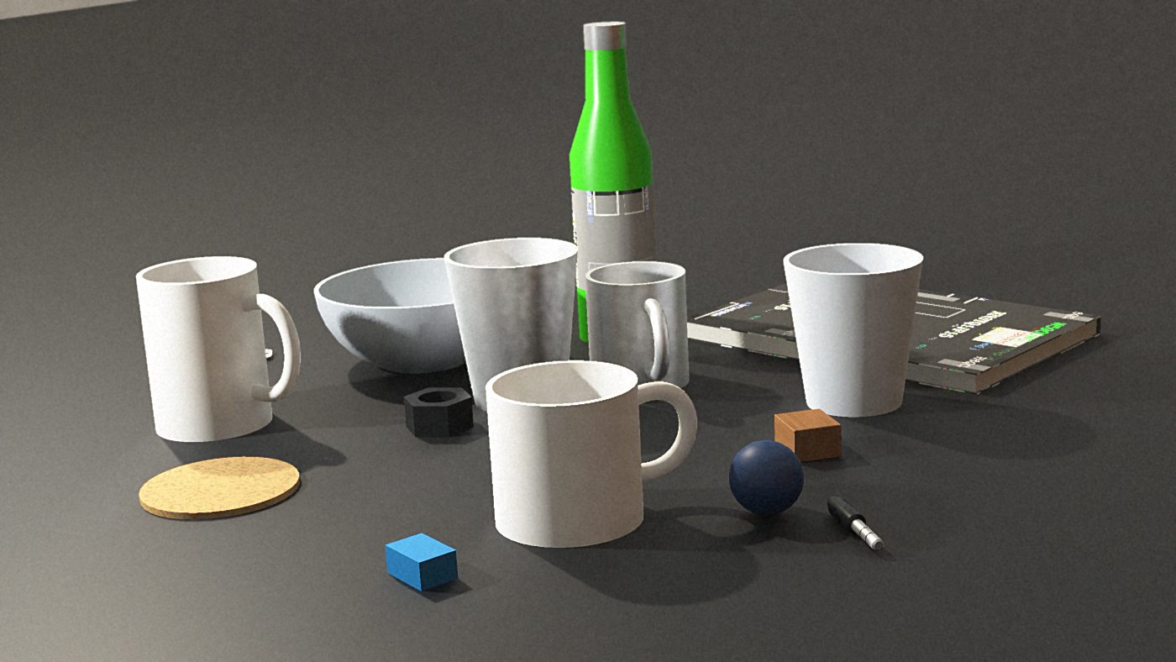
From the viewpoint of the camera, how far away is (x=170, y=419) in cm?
105.6

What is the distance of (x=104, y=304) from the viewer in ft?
4.687

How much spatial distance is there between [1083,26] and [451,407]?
2.545 metres

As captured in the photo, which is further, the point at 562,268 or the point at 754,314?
the point at 754,314

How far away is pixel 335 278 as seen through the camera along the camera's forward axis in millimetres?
1223

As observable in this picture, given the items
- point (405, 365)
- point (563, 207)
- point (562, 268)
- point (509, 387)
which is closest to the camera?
point (509, 387)

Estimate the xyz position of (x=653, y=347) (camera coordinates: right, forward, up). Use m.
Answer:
(0.043, 1.091, -0.011)

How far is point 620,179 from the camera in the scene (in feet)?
3.897

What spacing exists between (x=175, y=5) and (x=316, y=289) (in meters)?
4.488

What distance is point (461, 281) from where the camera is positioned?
41.49 inches

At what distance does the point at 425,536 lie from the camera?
2.760 feet

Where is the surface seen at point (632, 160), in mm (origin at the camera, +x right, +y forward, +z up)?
(32, 1188, 122)

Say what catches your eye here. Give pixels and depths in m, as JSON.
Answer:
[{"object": "mug", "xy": [212, 348], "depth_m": 1.040}, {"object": "block", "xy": [809, 434], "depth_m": 0.958}]

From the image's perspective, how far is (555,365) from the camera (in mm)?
911

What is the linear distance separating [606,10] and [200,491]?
11.307 feet

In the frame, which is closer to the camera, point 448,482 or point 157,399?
point 448,482

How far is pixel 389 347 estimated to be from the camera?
114.0 centimetres

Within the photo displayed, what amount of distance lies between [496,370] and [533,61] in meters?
2.158
